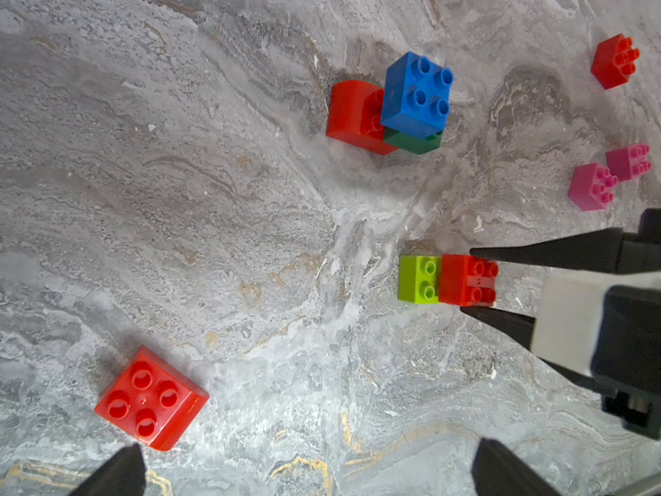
| lateral gap from the gripper to the blue brick at (x=418, y=82) | 59 mm to the right |
| lateral gap from the gripper to the pink brick at (x=591, y=187) | 261 mm to the right |
| Cam view up-or-down from the gripper axis for the blue brick at (x=418, y=82) | up |
| estimated depth of the blue brick at (x=418, y=82) | 185 mm |
